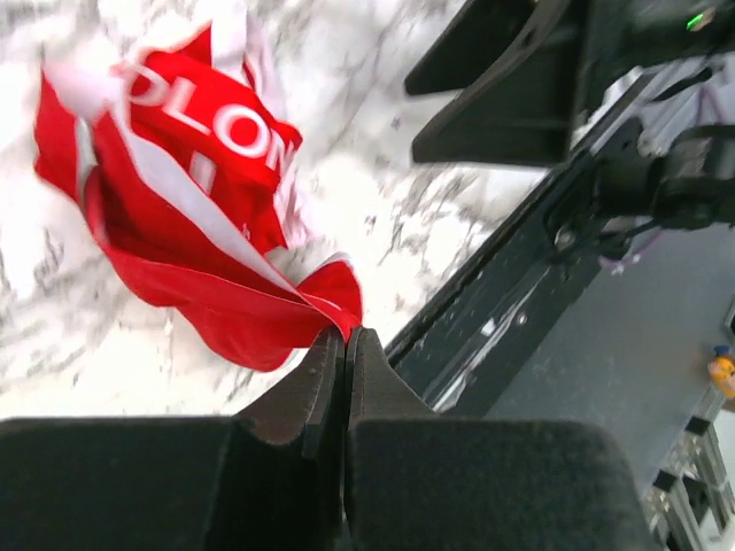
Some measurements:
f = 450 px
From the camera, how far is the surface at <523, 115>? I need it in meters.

0.222 m

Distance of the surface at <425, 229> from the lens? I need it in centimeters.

38.4 cm

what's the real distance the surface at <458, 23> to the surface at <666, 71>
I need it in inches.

16.9 in

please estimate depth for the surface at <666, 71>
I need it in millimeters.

548 mm

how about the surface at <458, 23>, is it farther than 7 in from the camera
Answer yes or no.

yes

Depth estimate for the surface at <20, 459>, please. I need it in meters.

0.031 m

